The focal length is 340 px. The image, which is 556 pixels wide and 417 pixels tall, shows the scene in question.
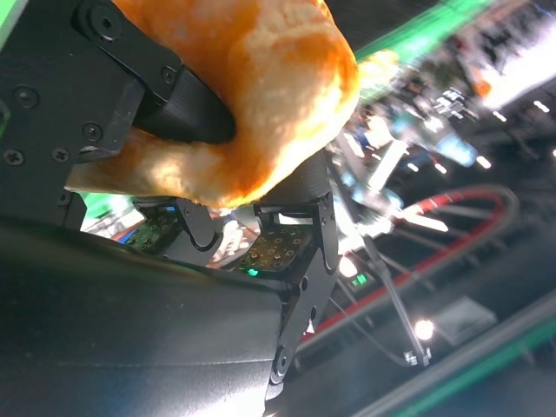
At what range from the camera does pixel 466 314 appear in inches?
125.12

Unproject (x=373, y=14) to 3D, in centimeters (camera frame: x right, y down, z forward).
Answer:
(23.8, -51.0, 87.8)

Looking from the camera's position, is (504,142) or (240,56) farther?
(504,142)

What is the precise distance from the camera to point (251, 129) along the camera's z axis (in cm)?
9.2

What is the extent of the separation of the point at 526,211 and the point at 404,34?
4192 millimetres

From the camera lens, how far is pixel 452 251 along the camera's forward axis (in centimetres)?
417.9

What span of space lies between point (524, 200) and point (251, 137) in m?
5.210

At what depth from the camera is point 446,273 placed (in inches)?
164.77

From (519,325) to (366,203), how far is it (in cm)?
202.5

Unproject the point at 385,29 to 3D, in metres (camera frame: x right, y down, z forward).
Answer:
(0.267, -0.471, 0.878)

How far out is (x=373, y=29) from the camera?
879 mm

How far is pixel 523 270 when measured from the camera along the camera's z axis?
10.997ft

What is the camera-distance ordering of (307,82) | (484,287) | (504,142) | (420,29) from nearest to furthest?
(307,82) → (420,29) → (484,287) → (504,142)

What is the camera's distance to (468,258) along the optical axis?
4146mm

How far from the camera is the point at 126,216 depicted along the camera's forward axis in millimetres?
940

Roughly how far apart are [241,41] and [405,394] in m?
3.435

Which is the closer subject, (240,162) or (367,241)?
(240,162)

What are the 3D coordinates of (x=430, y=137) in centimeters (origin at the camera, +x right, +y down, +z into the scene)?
(52.6, -25.2, 120.2)

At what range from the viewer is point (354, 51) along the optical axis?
0.884 metres

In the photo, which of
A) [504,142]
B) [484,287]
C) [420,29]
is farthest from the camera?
[504,142]

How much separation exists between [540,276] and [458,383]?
1.371 meters

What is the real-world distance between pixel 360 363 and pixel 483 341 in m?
1.204

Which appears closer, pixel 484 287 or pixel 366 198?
pixel 366 198
